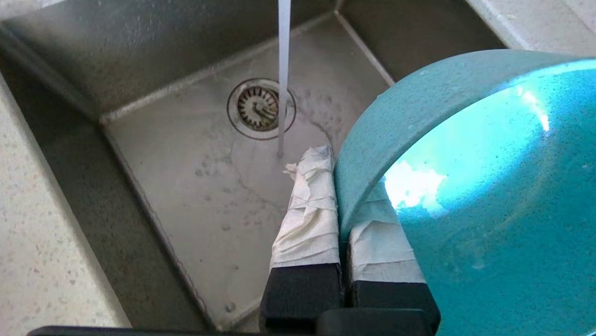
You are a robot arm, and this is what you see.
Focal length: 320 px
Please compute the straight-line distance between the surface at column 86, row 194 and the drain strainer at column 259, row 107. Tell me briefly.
Around 31.0 cm.
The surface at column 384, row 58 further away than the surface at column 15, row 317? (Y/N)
Y.
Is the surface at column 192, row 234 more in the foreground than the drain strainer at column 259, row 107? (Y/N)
Y.
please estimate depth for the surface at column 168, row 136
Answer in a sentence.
The surface at column 168, row 136 sits about 51.9 cm away.
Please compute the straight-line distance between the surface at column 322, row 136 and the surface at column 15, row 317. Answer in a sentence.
My estimate is 43.7 cm.
